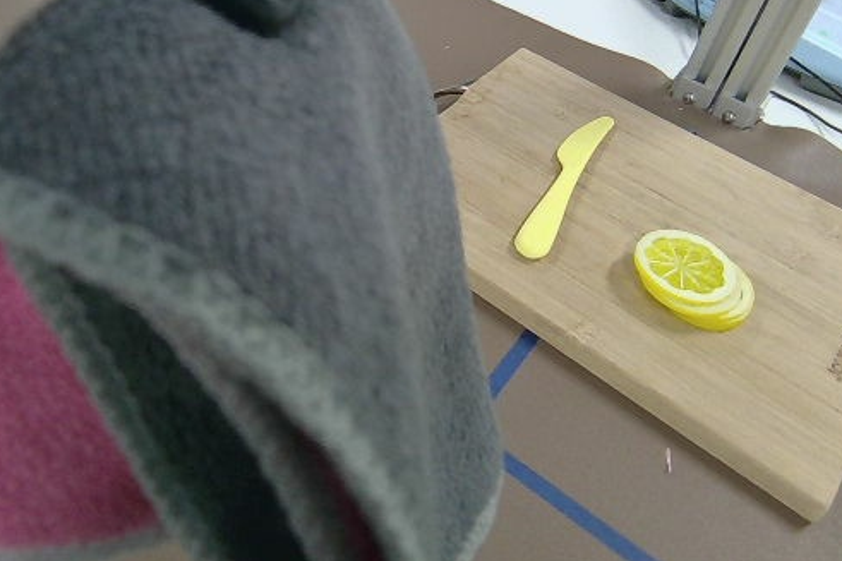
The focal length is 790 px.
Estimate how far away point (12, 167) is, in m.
0.08
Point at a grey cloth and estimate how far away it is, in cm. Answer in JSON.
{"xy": [220, 203], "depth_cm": 8.8}
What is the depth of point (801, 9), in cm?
56.1
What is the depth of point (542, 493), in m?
0.41
